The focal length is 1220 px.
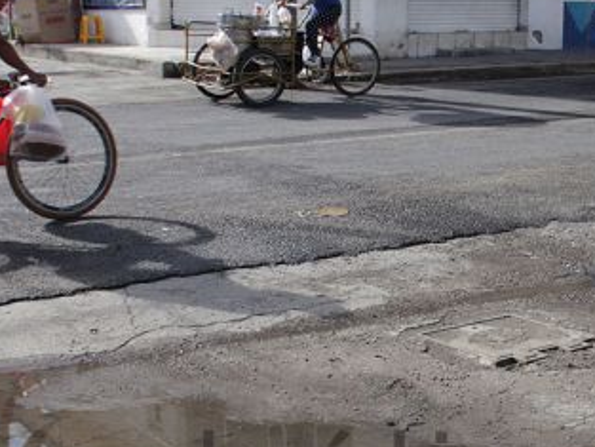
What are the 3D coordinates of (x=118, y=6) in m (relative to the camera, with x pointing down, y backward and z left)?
(-4.32, -24.89, 3.55)

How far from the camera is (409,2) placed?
22.1 metres

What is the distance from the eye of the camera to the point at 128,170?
32.6 feet

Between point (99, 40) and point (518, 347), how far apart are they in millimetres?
20699

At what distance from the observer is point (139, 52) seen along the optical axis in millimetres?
22323

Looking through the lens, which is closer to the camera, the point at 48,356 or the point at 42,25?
the point at 48,356

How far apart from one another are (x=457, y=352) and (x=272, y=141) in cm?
618

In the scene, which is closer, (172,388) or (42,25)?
(172,388)

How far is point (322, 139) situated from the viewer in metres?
11.7

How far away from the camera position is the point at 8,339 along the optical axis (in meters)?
5.80

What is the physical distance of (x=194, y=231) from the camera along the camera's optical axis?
25.7 feet

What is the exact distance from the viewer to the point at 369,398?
16.6 feet

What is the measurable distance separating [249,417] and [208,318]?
4.27ft

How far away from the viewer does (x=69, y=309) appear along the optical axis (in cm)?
626

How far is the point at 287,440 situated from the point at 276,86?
10321mm

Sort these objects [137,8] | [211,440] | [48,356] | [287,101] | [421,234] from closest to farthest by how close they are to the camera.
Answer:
[211,440] < [48,356] < [421,234] < [287,101] < [137,8]

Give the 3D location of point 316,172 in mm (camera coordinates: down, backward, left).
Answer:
(-413, -9916, -155)

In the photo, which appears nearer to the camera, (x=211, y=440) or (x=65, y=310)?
(x=211, y=440)

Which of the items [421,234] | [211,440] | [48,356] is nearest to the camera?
[211,440]

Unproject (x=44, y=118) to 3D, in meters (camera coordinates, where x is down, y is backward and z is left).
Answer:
(-0.63, -7.57, 1.53)

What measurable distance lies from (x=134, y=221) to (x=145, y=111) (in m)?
6.36

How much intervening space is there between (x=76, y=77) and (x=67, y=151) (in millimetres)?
12171

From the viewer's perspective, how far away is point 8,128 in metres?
7.65
